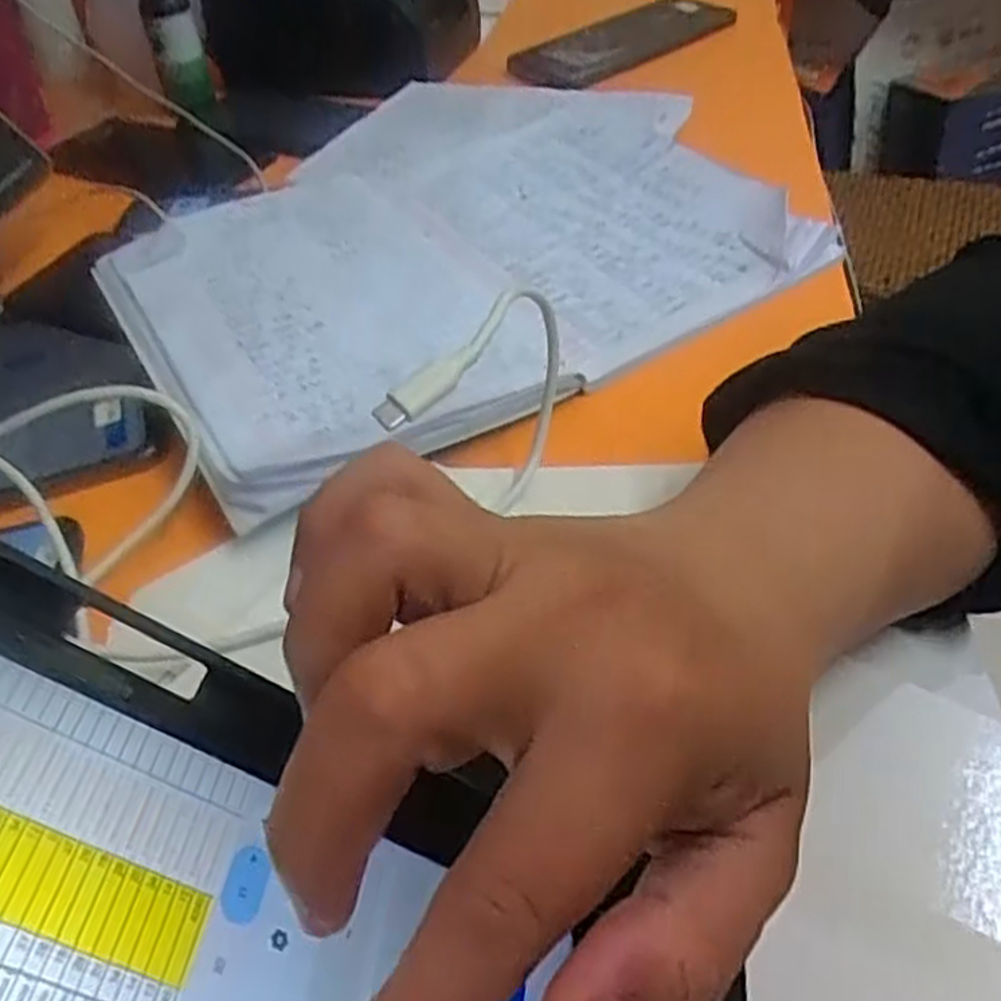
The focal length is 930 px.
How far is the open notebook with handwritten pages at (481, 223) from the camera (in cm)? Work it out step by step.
Endpoints: (230, 529), (835, 226)
Real size ≈ 37.0 cm
Apparent size = √((835 − 230)² + (529 − 226)²) = 677 px
Distance from the camera = focal length × real size ÷ apparent size = 930 × 37.0 ÷ 677 = 50.8 cm
